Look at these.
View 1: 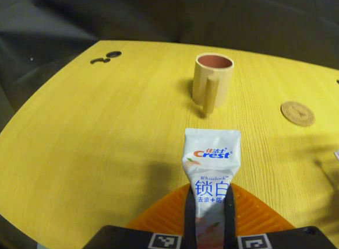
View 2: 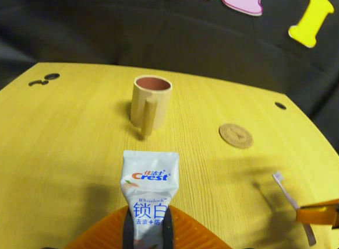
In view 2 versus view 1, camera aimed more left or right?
Right
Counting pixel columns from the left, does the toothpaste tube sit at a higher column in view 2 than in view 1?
No
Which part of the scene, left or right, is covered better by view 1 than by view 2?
Left
